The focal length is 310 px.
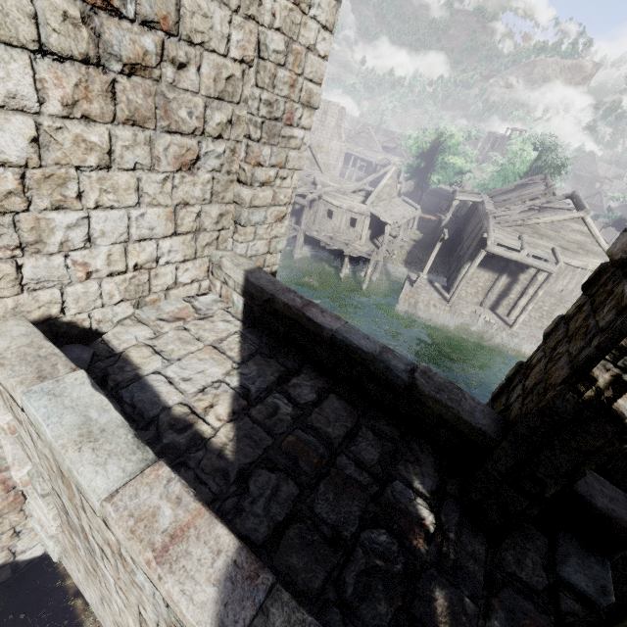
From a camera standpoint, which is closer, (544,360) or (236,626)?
(236,626)

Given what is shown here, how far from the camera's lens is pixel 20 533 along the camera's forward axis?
5.35 meters

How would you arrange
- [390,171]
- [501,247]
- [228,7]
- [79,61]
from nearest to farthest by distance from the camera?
[79,61], [228,7], [501,247], [390,171]

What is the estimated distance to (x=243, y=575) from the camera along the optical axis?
79.5 inches

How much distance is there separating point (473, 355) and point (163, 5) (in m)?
22.1

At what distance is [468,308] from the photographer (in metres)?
23.9

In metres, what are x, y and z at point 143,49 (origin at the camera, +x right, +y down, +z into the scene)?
(-1.80, -2.79, 3.31)

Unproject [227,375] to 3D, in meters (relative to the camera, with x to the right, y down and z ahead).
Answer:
(-1.19, 0.86, 4.35)

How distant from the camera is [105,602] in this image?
4086mm

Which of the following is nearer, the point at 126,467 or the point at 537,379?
the point at 126,467

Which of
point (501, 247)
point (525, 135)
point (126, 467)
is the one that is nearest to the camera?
point (126, 467)

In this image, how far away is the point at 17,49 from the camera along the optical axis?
2650 mm

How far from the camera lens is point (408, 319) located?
23.2m

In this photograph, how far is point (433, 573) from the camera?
299cm

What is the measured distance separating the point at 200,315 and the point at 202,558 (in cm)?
379

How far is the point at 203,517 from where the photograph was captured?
2.23 metres

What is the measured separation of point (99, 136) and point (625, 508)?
699 cm

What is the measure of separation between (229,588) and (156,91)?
4752mm

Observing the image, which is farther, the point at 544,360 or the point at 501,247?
the point at 501,247

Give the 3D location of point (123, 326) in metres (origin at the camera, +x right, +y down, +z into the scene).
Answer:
(-2.79, 0.19, 4.61)

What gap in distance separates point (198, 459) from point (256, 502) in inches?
29.4

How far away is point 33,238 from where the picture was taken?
344cm

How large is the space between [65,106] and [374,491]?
5.11 meters
